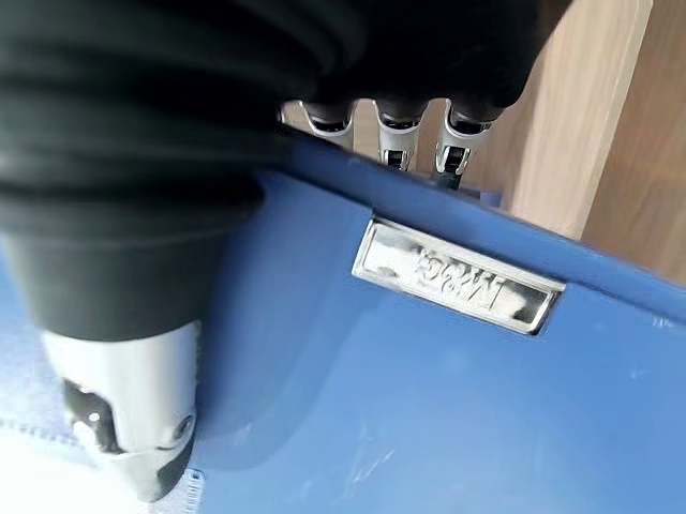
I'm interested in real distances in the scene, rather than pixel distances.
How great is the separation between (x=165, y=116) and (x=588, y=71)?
1.382 ft

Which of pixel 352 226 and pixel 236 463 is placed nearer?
pixel 352 226

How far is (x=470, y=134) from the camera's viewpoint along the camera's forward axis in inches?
4.88

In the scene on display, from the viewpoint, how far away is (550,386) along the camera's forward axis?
10.2 centimetres

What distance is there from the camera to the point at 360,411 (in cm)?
11.4

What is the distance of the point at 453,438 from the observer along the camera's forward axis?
106 millimetres

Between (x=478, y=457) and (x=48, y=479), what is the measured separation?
0.153 metres

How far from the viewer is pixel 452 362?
0.318 ft

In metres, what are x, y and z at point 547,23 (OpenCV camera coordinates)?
(0.043, -0.049, 0.065)

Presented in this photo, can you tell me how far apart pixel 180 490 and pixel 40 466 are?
5.0cm

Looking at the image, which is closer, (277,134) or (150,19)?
(150,19)

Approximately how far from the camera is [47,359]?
0.343 ft

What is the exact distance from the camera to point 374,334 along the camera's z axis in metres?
0.100

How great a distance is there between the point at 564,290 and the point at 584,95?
0.352 m

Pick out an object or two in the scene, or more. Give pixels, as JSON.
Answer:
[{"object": "metal clasp", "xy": [459, 276]}]

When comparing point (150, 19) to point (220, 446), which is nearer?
point (150, 19)

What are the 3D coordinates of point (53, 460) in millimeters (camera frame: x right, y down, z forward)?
(-98, 67, 119)

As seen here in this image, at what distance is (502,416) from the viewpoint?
0.328ft
